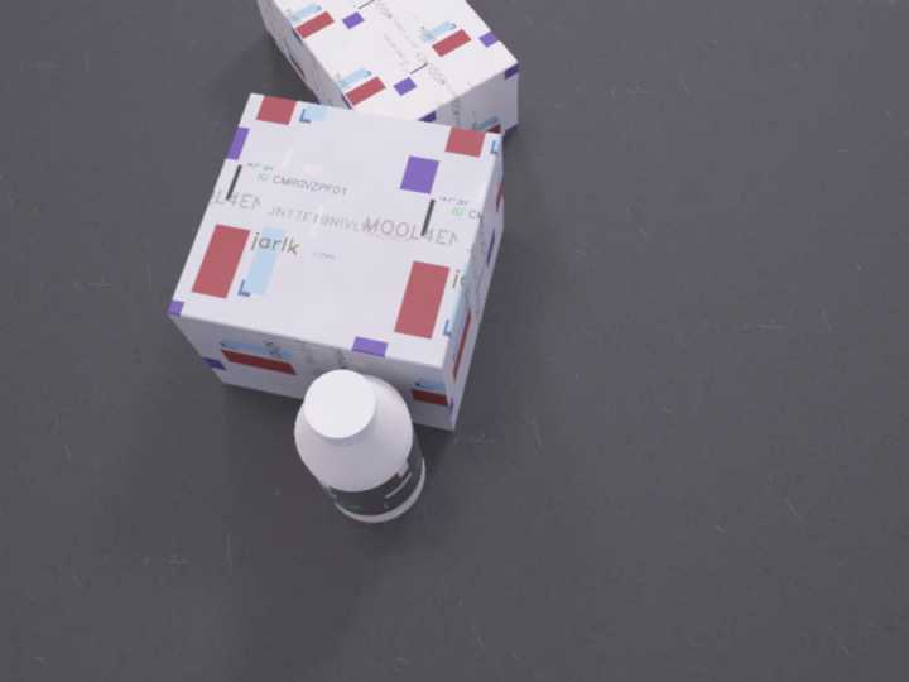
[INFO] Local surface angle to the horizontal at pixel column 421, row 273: 0°
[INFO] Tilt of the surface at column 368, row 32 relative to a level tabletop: 0°
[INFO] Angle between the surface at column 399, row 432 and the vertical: 31°
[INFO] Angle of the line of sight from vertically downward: 23°
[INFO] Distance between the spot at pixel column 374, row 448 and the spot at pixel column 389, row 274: 8 cm
